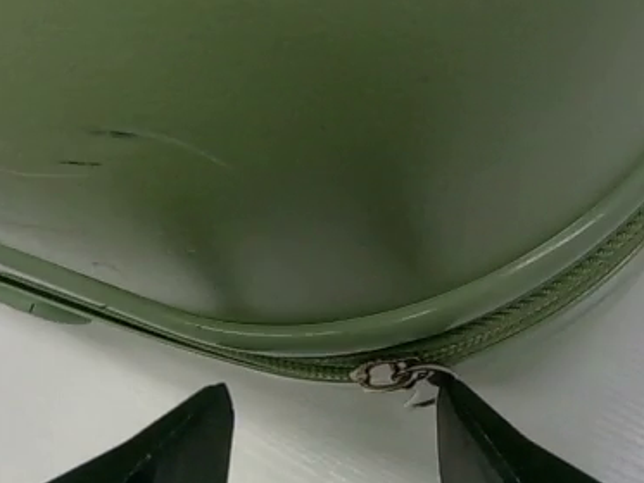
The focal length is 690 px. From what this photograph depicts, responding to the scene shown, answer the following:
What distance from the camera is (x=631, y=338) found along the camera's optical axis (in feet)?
0.76

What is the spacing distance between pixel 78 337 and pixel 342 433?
14.1 cm

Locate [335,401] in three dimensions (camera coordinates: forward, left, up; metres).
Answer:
(0.263, -0.005, -0.064)

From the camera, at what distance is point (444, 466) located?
0.13m

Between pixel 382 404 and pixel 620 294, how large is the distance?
98mm

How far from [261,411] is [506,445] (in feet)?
0.61

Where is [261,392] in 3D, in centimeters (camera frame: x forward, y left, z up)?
(27.6, 2.5, -6.3)

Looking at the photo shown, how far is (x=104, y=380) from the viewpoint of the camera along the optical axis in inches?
12.04

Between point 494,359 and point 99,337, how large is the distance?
0.600ft

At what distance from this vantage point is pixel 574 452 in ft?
0.73

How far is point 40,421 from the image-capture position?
31.0cm

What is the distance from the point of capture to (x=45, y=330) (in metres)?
0.33

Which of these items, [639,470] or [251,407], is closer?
[639,470]

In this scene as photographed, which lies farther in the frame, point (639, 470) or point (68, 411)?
point (68, 411)

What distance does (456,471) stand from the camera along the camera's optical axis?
110 millimetres

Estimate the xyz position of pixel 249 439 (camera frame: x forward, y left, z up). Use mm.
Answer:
(270, 30, -81)

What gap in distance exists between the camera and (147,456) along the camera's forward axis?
96 mm

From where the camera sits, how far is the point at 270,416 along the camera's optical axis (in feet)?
0.89

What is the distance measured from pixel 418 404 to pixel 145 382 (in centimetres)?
12.5

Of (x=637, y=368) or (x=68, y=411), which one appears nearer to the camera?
(x=637, y=368)

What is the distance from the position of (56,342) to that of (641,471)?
0.26 m
